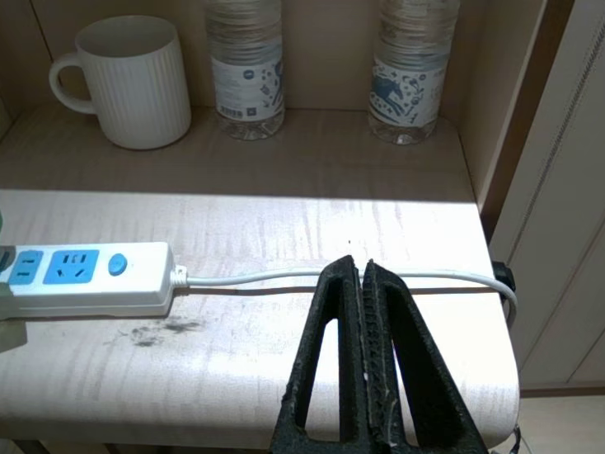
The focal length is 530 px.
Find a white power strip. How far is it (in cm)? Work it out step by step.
Location: (83, 279)
Endpoints: (53, 245), (55, 316)
Size in pixels = sqrt((55 - 53)^2 + (316 - 245)^2) = 71 px
True size: about 5.1 cm
Depth = focal length * true size / size in pixels = 530 * 5.1 / 71 = 38.1 cm
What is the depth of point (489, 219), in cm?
43.3
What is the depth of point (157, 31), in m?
0.480
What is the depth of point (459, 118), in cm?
51.1
